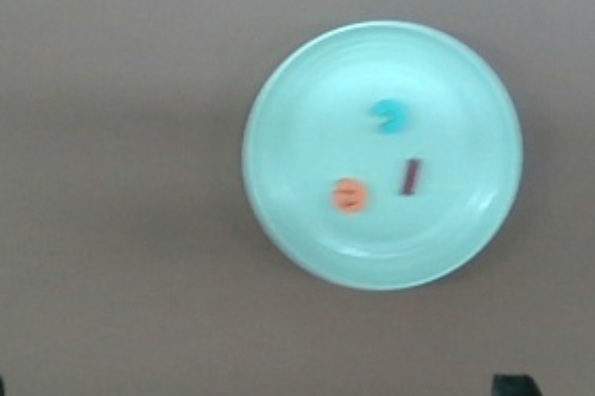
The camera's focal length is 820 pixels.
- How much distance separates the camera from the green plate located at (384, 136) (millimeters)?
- Looks like 611 mm.
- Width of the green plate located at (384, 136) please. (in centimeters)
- Best guess: 20.0 cm.
